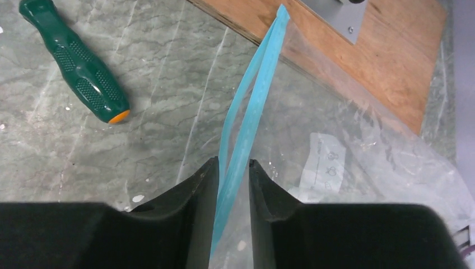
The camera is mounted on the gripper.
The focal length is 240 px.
Left/right offset of the white label seen at (324, 169) with respect to the end effector? Report lengths in metres. Right by 0.099 metres.
How deep is the teal zipper strip seen at (279, 27) relative to the fingertips, in the gripper's pointing direction? Report lengths in metres. 0.132 metres.
Is it a move to the right to line the TCP up with the teal zipper strip seen at (279, 27)? Yes.
How deep is the white label seen at (324, 169) relative to the fingertips, in the gripper's pointing direction? Report lengths in metres. 0.066 metres.
